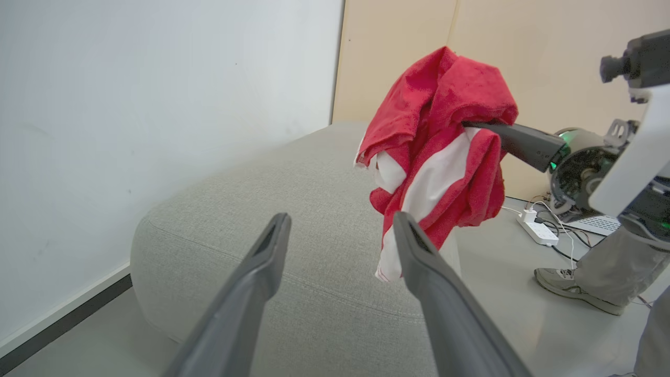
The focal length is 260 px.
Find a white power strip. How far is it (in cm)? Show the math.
Position in the image: (537, 228)
Opposite edges: (522, 211), (551, 246)
Span in pixels = √((551 - 522)² + (246 - 211)²) = 45 px
True span ≈ 18.5 cm
Distance = focal length · true span / span in pixels = 260 · 18.5 / 45 = 106.9 cm
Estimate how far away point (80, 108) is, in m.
0.467
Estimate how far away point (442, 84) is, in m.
0.189
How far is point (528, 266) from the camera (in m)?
0.911
